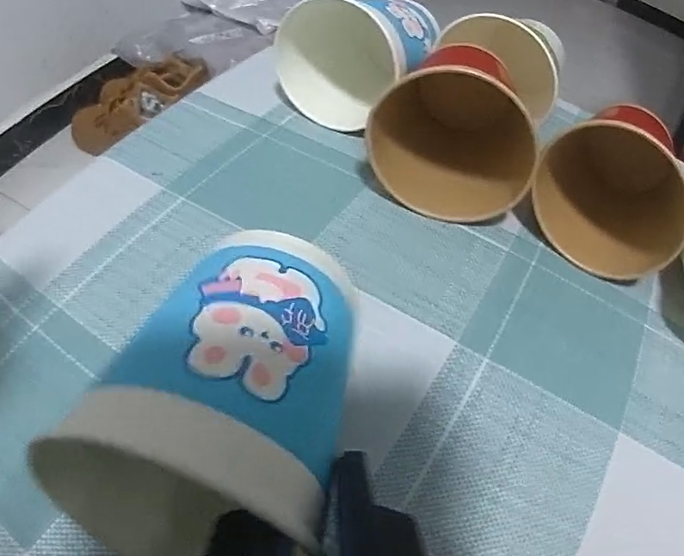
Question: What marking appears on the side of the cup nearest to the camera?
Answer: It bears a cartoon of a white character with pink patches and a blue hat.

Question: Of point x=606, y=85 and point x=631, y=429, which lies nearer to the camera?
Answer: Point x=631, y=429

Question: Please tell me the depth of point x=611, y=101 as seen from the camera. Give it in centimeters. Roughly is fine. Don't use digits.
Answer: One hundred twenty centimetres

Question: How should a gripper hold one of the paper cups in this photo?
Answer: It should grip the cup gently, as the thin paper wall could be crushed by excessive force.

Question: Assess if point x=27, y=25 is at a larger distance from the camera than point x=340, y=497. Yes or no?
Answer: Yes

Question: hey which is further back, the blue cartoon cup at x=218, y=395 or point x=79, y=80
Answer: Point x=79, y=80

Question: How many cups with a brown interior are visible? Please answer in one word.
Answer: Two

